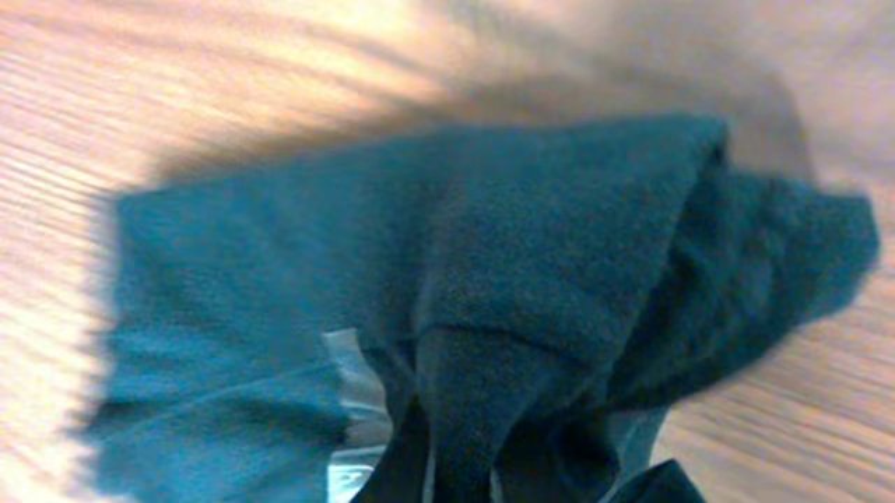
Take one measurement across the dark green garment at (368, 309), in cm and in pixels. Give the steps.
Real span ~ 25.4 cm
Opposite edges: (116, 309), (838, 309)
Span in the image = 838 - 116 = 722 px
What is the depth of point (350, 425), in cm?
16.3
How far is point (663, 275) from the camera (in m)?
0.137
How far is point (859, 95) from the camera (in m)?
0.133
